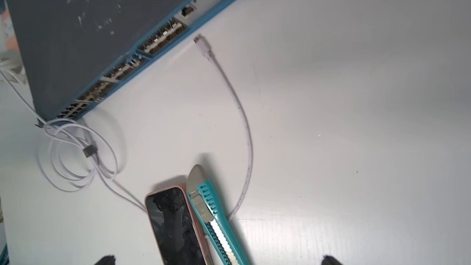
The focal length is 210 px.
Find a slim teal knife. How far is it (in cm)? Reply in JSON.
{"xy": [203, 197], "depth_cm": 23.6}
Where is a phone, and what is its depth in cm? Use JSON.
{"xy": [178, 231], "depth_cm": 26.9}
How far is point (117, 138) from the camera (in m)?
0.325
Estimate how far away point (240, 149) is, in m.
0.234
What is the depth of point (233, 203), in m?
0.245
